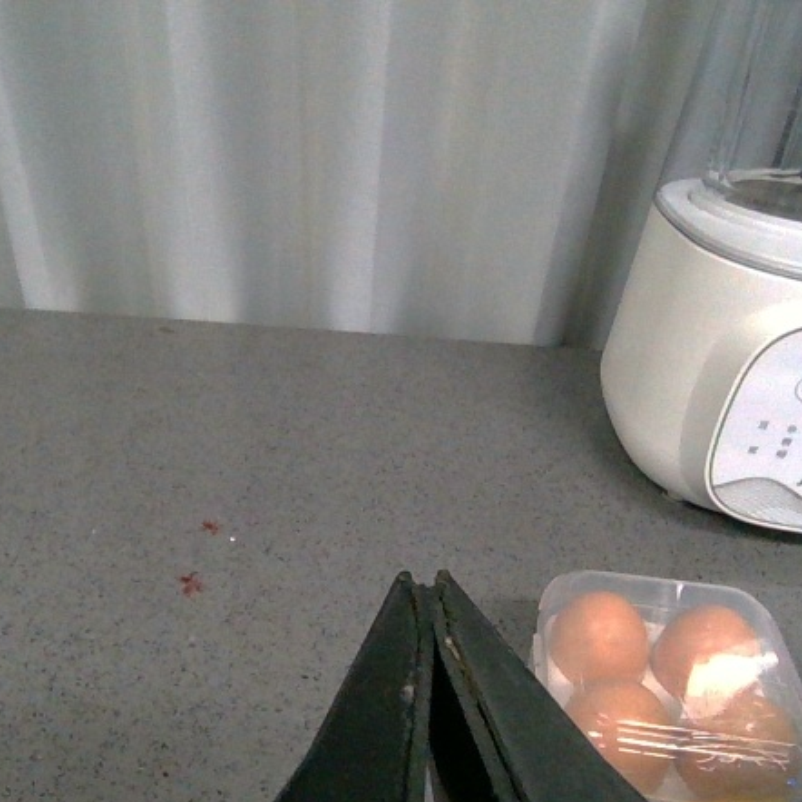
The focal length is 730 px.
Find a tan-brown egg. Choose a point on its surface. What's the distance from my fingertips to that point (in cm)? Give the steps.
Where the fingertips would meet: at (410, 598), depth ≈ 10.2 cm
Tan-brown egg: at (741, 753), depth ≈ 25.4 cm
Ahead = object depth - fingertip depth = 25.4 - 10.2 = 15.2 cm
Right of the fingertips ≈ 13.1 cm
Down from the fingertips ≈ 8.8 cm
Straight-line distance = √(ahead² + right² + down²) = √(15.2² + 13.1² + 8.8²) = 21.9 cm
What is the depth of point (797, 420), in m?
0.383
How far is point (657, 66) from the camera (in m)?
0.543
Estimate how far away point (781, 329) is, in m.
0.361
